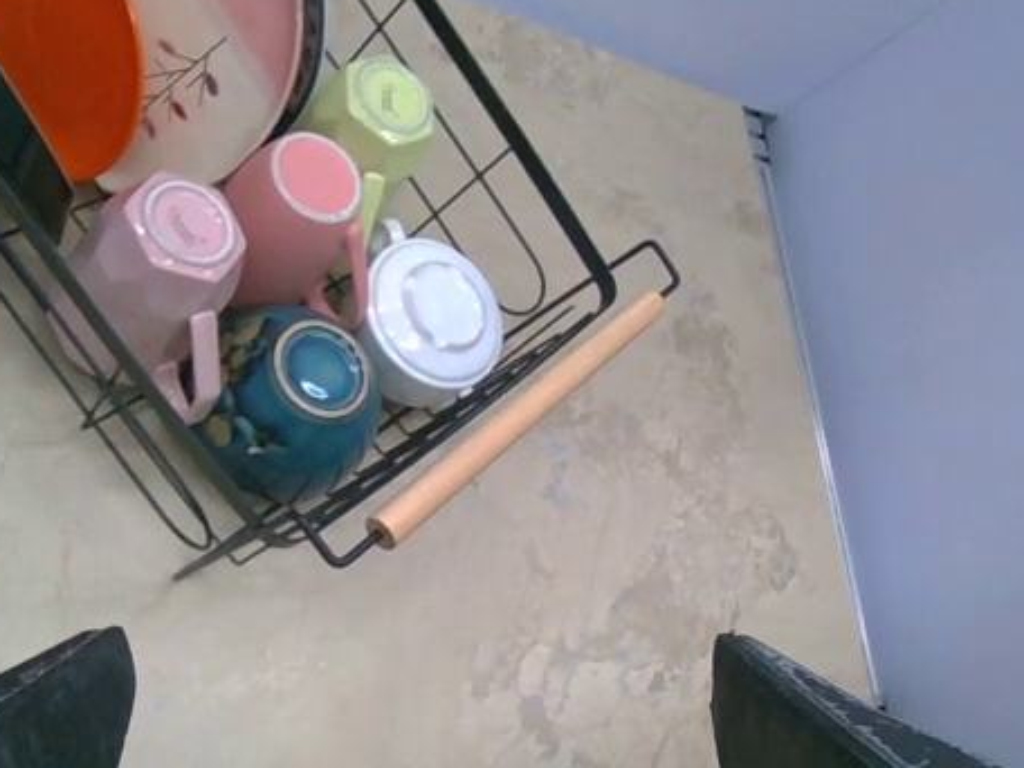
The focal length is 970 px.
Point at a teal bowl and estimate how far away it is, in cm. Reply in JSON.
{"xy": [290, 425], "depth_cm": 54.6}
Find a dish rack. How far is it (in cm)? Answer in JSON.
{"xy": [483, 192], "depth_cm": 79.9}
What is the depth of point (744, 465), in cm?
89.4
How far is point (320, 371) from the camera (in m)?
0.56
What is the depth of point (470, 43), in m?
0.84
